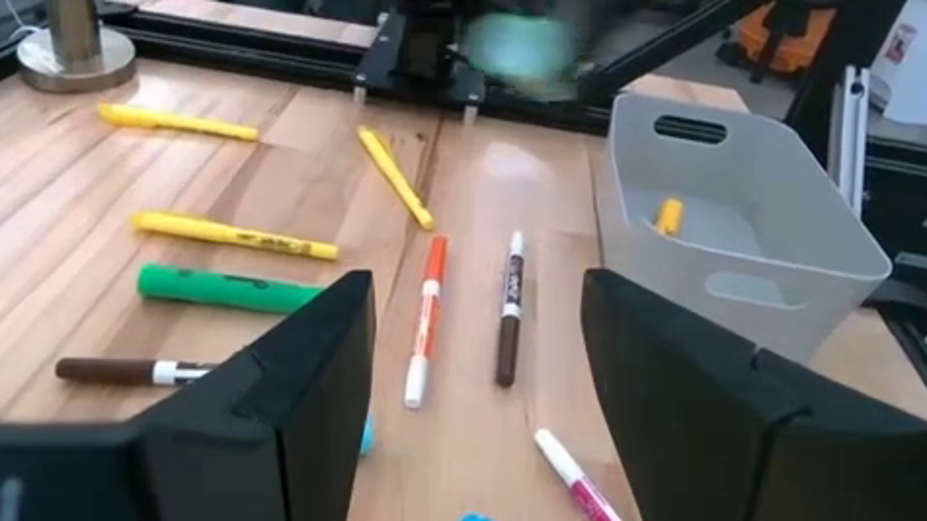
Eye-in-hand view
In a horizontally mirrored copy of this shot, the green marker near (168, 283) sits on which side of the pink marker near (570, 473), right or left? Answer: right
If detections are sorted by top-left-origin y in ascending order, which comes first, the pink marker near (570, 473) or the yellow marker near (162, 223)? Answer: the yellow marker
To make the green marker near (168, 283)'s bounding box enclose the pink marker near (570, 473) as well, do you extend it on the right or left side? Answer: right
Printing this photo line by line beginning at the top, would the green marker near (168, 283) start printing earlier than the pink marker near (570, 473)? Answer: yes
